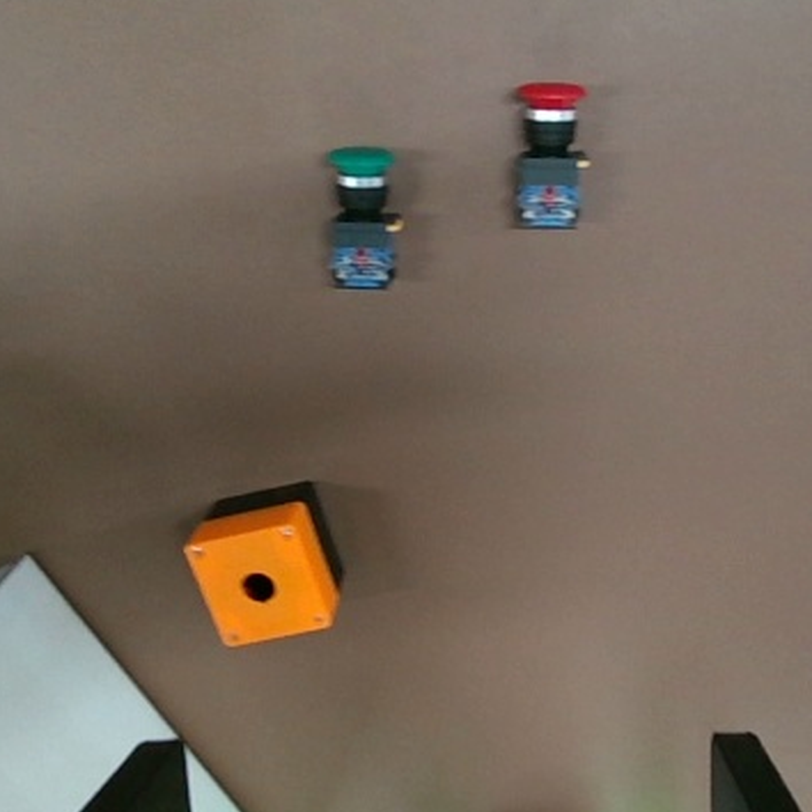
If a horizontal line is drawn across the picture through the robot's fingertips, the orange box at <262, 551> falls above it.
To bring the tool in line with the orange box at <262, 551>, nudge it left.
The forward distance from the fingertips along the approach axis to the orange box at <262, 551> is 38.7 centimetres.
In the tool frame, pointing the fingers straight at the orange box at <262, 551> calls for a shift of 14.0 centimetres left and 6.3 centimetres down.
